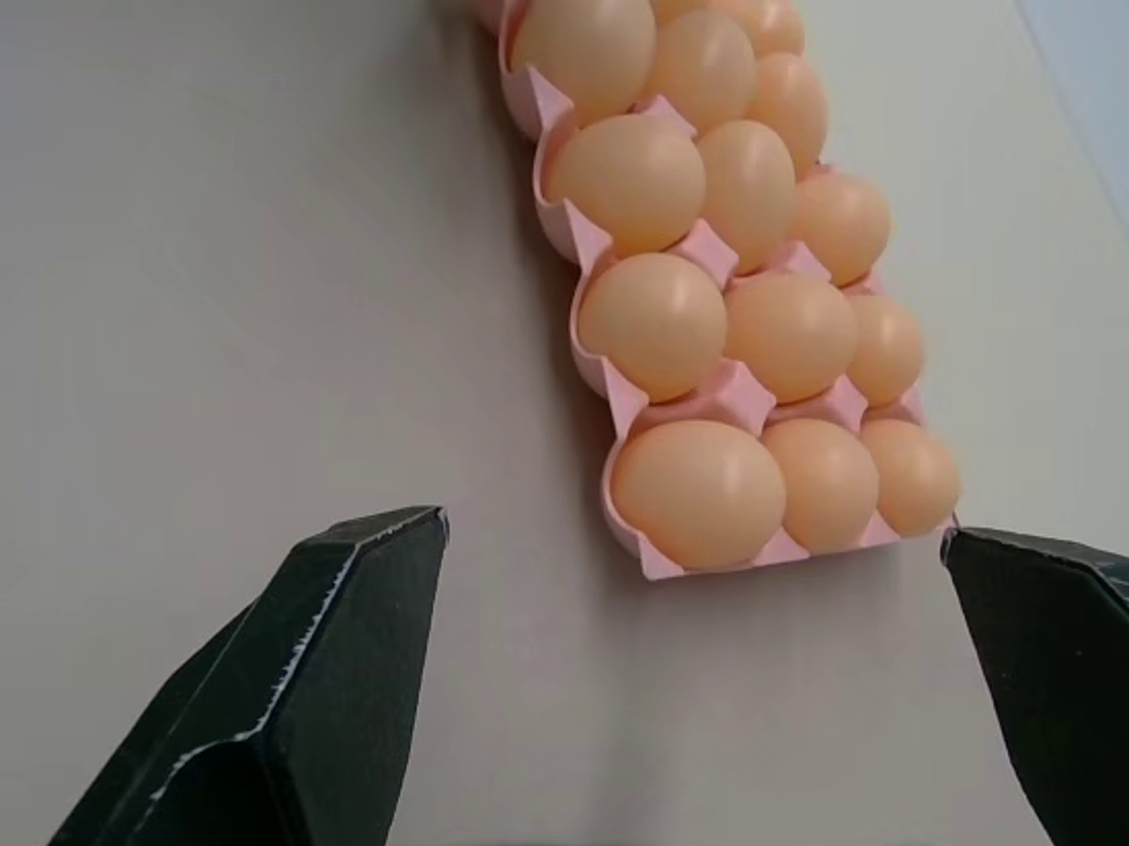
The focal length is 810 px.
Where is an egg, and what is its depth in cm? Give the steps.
Location: (694, 483)
Edges: (638, 436), (765, 544)
Apparent size = sqrt((765 - 638)**2 + (544 - 436)**2) = 167 px
Real size ~ 4.3 cm
Distance from the camera = focal length * real size / apparent size = 810 * 4.3 / 167 = 20.9 cm
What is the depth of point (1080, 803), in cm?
7.6
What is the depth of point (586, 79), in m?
0.238
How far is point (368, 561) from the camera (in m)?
0.075
